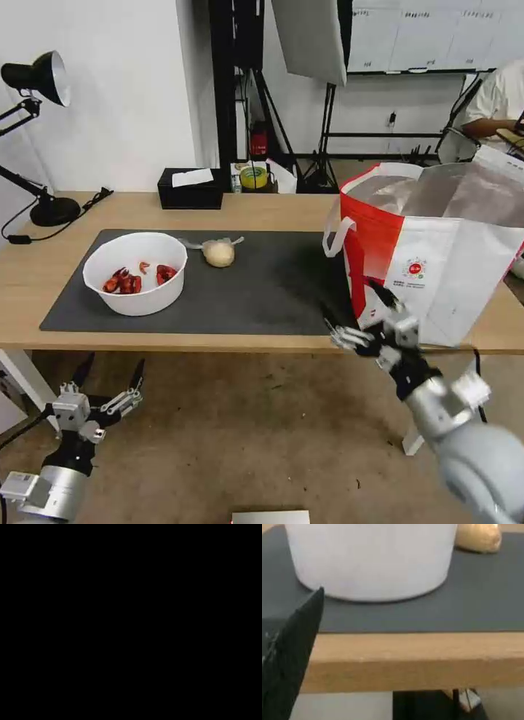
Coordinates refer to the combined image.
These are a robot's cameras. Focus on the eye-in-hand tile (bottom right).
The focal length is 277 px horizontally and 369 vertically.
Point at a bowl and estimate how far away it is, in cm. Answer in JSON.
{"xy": [368, 533], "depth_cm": 27.1}
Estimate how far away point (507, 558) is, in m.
0.469
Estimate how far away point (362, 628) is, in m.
0.269
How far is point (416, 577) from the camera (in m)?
0.310
